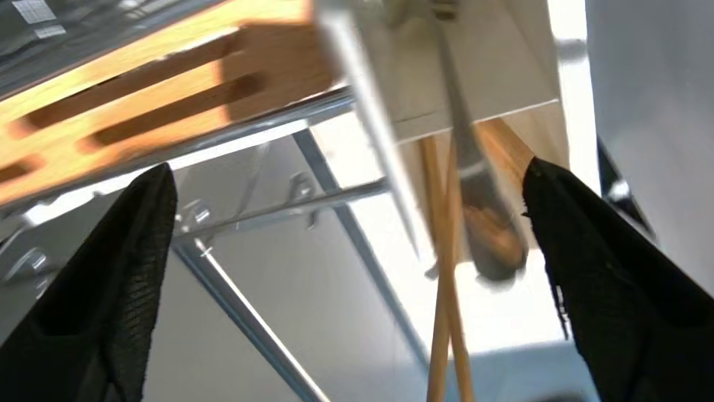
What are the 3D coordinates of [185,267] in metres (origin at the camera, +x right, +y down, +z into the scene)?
(-0.170, 0.065, 0.480)

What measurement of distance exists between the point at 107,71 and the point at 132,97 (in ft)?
0.045

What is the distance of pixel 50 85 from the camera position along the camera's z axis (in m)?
0.198

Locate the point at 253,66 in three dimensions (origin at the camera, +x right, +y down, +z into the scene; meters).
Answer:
(-0.040, -0.053, 0.192)

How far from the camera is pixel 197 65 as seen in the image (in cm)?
19.2

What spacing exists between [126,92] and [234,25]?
5.6cm

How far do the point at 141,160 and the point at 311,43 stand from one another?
0.102m

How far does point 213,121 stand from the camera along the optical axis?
0.679 ft

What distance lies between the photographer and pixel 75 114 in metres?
0.207

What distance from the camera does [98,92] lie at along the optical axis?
0.200 meters

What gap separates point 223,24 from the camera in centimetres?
18.3

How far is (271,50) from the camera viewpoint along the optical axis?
0.620ft

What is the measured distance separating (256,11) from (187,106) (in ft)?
0.167

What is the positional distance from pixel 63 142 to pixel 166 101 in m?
0.058

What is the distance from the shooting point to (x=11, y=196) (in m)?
0.242

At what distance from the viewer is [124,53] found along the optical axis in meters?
0.189

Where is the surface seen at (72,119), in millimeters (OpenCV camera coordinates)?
(-125, -36, 209)
